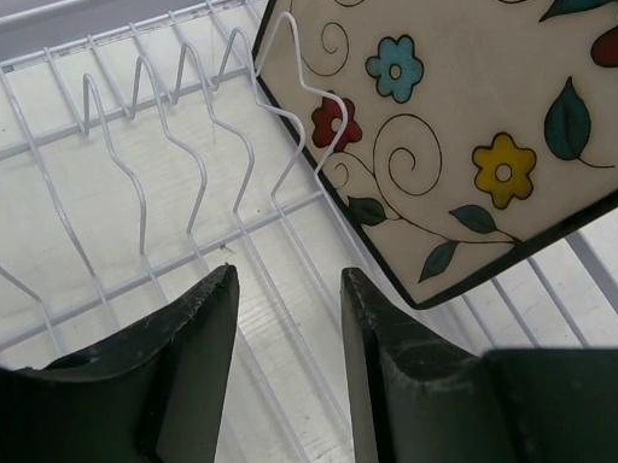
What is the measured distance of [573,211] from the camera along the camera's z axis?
19.8 centimetres

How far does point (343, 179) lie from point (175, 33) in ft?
0.546

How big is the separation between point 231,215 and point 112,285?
84 millimetres

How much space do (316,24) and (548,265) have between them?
241mm

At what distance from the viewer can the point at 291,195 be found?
324 millimetres

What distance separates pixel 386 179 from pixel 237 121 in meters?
0.119

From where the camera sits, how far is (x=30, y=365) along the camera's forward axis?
26.1 cm

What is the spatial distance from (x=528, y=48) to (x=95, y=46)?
0.274 m

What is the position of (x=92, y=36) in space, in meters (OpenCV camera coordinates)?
(-0.150, -0.135, 0.322)

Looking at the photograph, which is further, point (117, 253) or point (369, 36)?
point (117, 253)

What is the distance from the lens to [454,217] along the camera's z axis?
0.249 meters

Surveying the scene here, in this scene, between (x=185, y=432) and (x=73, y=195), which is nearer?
(x=185, y=432)

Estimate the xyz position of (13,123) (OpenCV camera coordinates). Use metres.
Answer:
(-0.188, -0.069, 0.296)

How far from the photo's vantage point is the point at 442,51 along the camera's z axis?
0.746 ft

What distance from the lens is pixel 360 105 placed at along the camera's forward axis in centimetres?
27.7

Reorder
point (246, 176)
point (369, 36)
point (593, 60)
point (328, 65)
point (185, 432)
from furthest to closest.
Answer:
1. point (246, 176)
2. point (328, 65)
3. point (369, 36)
4. point (593, 60)
5. point (185, 432)

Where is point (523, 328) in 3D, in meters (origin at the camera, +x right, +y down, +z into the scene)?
(0.151, 0.068, 0.334)

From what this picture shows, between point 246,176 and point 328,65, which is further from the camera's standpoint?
point 246,176

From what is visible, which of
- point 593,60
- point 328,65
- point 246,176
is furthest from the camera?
point 246,176

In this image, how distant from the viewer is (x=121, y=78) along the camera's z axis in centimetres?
32.1

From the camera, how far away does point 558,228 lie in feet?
0.671

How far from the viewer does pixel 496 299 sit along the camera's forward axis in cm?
33.7

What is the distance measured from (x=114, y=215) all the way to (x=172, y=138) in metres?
0.064
